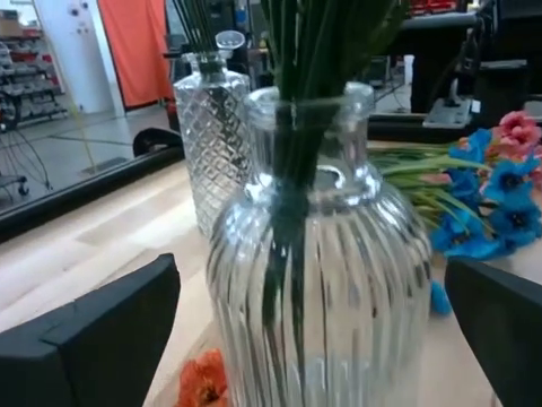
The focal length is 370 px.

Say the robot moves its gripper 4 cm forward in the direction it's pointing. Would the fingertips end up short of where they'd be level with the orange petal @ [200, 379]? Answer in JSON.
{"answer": false}

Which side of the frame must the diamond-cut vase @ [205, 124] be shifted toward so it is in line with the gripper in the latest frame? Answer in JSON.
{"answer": "right"}

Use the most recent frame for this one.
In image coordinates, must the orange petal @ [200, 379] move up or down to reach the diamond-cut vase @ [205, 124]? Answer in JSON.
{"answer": "up"}

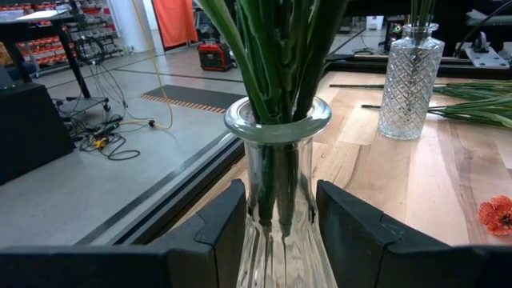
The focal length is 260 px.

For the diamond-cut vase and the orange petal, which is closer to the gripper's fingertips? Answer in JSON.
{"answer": "orange petal"}

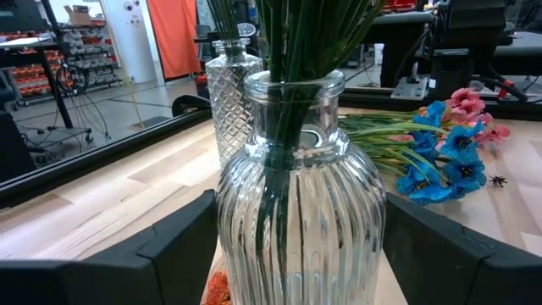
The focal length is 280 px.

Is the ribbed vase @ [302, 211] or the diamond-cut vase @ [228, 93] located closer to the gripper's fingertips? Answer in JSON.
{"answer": "ribbed vase"}

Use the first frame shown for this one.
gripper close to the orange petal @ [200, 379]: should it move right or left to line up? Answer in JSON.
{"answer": "left"}

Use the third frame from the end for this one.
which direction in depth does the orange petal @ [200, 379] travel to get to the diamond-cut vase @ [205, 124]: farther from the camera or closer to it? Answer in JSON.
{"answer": "farther"}

